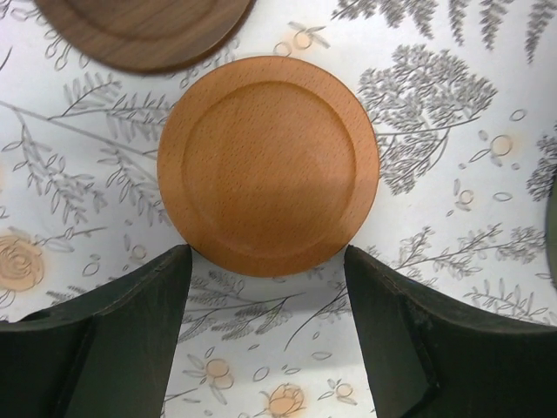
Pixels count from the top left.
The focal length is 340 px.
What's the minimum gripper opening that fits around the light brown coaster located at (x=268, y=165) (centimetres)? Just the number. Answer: 8.8
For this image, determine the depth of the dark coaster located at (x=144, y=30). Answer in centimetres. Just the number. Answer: 12.8
